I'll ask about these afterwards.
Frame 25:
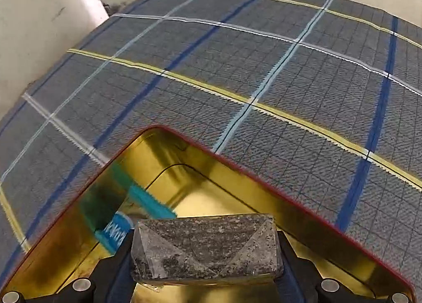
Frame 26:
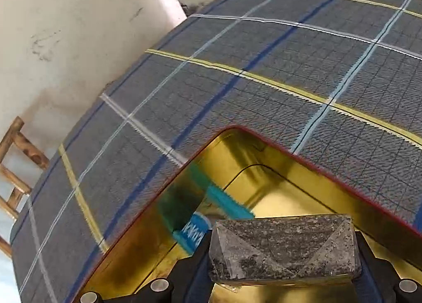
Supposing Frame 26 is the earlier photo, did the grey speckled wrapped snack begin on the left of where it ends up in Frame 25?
no
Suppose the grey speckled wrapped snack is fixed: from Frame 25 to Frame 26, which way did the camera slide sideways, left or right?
left
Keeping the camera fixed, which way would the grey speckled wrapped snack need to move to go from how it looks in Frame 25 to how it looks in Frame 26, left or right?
right
